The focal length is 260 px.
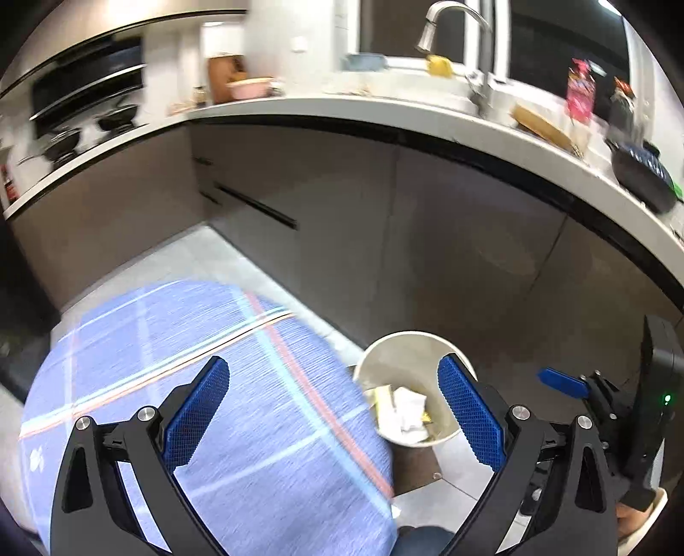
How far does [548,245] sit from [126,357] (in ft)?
2.146

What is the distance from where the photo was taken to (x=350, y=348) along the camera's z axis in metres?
0.948

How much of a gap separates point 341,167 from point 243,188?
570 mm

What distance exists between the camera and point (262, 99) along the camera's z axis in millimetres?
619

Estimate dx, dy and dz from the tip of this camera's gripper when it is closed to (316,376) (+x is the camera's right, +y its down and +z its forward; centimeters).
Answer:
(-2.0, 5.7, 13.1)

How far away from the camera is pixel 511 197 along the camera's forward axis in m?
0.340

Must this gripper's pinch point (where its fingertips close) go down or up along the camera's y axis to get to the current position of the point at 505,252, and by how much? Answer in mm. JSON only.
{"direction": "up", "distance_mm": 97}

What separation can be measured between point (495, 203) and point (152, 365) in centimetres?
56.0

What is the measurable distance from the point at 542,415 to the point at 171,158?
198.6 centimetres

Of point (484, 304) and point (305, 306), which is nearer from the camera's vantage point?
point (484, 304)

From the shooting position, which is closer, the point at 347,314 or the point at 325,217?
the point at 325,217

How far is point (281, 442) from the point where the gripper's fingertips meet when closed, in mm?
141

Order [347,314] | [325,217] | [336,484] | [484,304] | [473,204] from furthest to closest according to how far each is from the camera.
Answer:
[347,314], [325,217], [484,304], [473,204], [336,484]

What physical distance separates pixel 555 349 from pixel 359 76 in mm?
1249

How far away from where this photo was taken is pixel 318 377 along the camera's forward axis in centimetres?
26.1

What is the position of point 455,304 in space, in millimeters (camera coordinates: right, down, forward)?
(265, 37, 536)

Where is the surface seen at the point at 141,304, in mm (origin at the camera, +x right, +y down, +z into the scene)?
(-304, 26, 328)

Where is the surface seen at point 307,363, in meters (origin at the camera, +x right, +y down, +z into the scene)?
(-0.030, 0.082, 0.272)

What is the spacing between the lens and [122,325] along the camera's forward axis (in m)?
0.295

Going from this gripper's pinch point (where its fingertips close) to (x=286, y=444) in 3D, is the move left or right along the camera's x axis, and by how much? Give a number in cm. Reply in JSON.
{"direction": "left", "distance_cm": 4.5}

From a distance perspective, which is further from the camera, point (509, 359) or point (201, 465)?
point (509, 359)

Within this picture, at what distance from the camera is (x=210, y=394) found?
9.2 cm

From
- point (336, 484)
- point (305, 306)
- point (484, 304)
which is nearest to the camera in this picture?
point (336, 484)

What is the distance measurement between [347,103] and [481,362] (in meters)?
0.663

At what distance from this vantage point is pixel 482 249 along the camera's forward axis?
427 millimetres

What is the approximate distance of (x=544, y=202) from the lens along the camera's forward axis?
0.980 ft

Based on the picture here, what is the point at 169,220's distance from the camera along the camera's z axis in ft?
4.526
